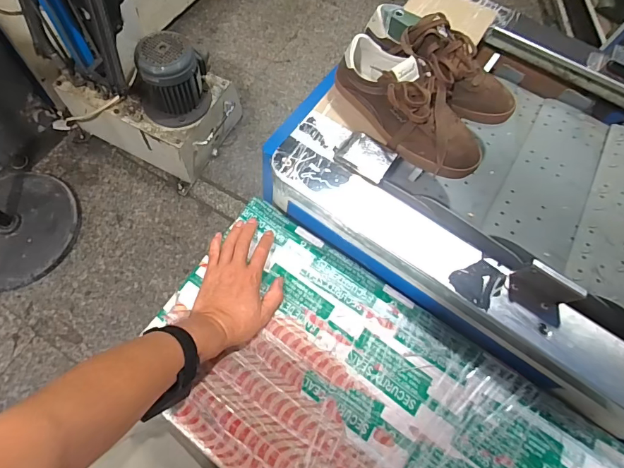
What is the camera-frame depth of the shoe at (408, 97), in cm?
59.5
